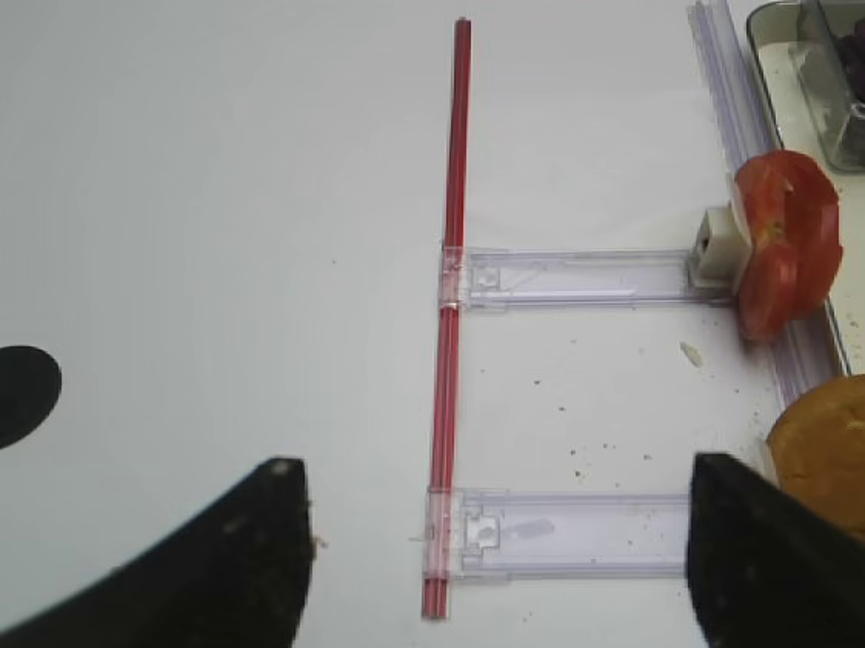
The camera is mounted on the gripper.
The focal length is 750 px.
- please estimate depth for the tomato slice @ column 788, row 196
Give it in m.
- About 0.358 metres
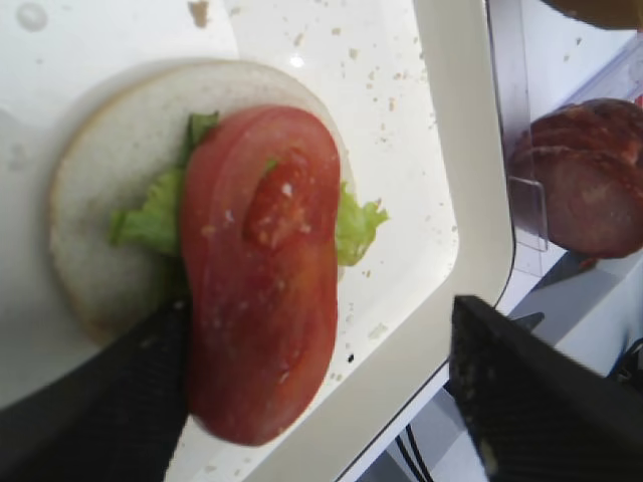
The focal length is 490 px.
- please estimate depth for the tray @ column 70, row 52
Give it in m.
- About 0.116 metres
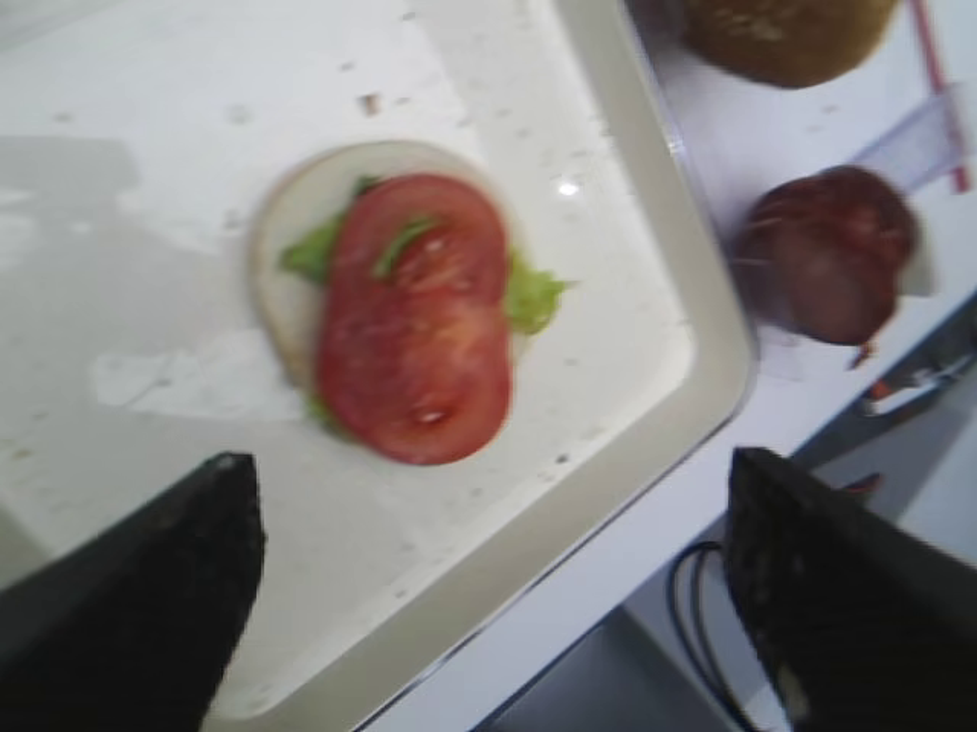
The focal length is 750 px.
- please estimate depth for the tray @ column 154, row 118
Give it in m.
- About 0.209 metres
